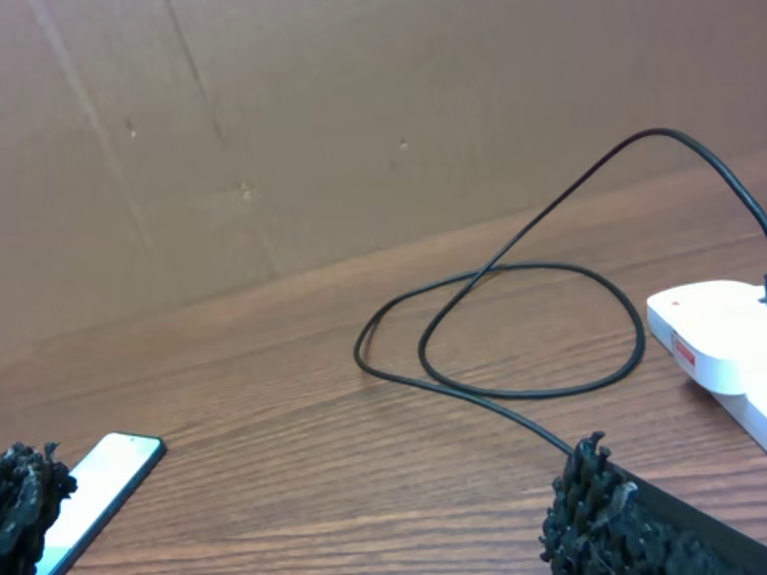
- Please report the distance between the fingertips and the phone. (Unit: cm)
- 37.0 centimetres
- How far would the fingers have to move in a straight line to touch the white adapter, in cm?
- 26.5 centimetres
